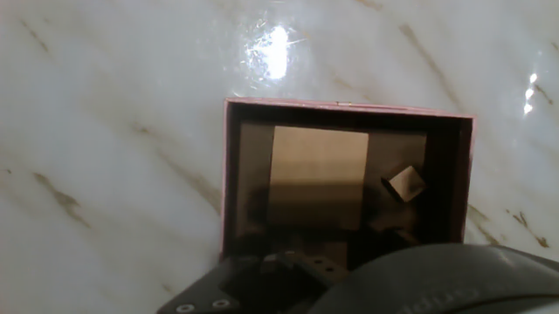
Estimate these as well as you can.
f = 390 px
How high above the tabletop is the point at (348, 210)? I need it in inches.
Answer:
Its height is 2.6 in.
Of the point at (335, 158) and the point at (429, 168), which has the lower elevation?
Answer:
It's the point at (429, 168).
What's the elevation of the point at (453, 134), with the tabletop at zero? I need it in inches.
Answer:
It's 2.1 in up.
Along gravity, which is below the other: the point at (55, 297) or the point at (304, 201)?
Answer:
The point at (55, 297) is lower.
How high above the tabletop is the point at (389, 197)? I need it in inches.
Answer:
It's 0.0 in up.
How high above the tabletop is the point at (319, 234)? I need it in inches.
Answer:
It's 2.5 in up.
